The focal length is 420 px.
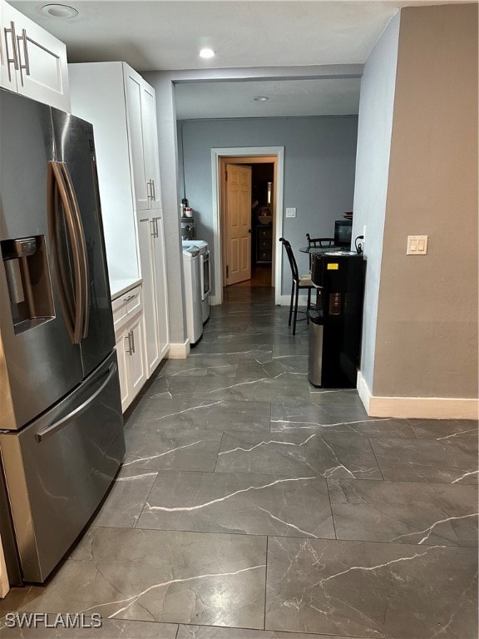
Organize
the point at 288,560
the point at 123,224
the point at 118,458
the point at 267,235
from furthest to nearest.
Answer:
the point at 267,235, the point at 123,224, the point at 118,458, the point at 288,560

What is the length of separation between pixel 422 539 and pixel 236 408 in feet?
4.73

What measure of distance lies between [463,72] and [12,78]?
87.8 inches

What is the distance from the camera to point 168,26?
7.86 feet

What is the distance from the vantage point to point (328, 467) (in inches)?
88.4

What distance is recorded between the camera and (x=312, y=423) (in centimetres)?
271

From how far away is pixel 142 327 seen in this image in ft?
9.87

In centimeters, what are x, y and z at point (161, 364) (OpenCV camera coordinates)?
(-69, 40, 371)

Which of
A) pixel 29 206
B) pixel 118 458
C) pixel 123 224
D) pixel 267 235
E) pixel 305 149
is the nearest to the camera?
pixel 29 206

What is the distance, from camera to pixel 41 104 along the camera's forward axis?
57.6 inches

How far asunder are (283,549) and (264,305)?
423cm

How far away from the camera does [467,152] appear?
2.33m

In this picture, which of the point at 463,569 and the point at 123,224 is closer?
the point at 463,569

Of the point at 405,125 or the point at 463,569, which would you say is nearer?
the point at 463,569

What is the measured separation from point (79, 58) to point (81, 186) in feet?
5.72

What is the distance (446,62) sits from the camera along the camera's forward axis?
2244mm

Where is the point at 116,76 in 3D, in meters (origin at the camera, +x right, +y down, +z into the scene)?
(-0.79, -1.56, 2.67)

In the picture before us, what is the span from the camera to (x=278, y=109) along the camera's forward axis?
4.86 metres

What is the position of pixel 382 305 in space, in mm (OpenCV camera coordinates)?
(899, -86, 2609)

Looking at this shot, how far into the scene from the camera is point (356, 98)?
4.39m

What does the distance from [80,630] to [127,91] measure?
9.39ft

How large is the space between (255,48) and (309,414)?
2489 millimetres
